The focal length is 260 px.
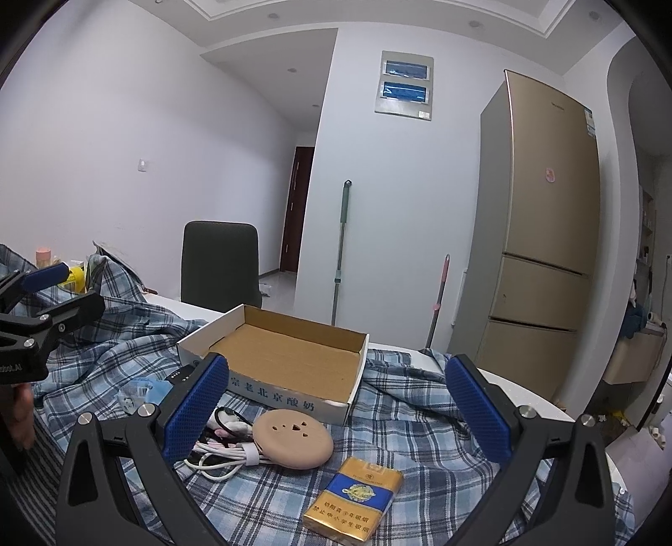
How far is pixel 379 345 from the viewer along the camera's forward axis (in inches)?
19.94

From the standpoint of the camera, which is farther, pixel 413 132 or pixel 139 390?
pixel 413 132

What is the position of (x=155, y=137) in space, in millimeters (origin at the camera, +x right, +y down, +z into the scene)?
(-1372, -1092, 1394)

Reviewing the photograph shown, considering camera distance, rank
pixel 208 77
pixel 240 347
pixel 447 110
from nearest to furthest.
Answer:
pixel 240 347
pixel 447 110
pixel 208 77

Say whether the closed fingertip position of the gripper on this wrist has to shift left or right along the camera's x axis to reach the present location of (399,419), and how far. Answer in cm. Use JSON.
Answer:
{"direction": "right", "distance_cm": 8.0}

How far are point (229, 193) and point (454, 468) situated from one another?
2991 millimetres

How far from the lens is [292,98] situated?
2594mm

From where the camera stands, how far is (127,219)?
4.536ft

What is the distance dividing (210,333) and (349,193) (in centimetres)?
119.5

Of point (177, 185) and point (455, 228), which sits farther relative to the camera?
point (177, 185)

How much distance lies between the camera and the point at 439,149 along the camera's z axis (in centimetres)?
122.6

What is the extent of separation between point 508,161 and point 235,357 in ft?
3.593

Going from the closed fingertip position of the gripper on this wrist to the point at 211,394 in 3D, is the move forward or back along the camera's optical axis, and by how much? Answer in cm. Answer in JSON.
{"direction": "back", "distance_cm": 4.1}

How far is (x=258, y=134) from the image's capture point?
2819 millimetres

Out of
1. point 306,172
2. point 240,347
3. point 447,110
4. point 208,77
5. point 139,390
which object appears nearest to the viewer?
point 139,390

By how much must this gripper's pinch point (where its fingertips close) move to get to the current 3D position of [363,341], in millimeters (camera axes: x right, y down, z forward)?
(48, 65, 294)

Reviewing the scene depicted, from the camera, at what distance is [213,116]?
195.0 centimetres

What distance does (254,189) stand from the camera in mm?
3136

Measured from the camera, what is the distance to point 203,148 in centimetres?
198.4

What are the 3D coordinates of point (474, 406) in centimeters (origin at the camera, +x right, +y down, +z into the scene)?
(5.3, 4.8, 7.9)

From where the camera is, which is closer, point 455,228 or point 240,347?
point 240,347

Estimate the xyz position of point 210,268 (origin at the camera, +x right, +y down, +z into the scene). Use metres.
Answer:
(-0.563, -0.054, 1.075)

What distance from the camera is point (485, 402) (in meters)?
0.073

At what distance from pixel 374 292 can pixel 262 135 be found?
107.35 inches

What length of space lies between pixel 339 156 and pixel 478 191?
0.810 m

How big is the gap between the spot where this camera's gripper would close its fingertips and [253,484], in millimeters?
166

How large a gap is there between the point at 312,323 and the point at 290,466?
0.911 ft
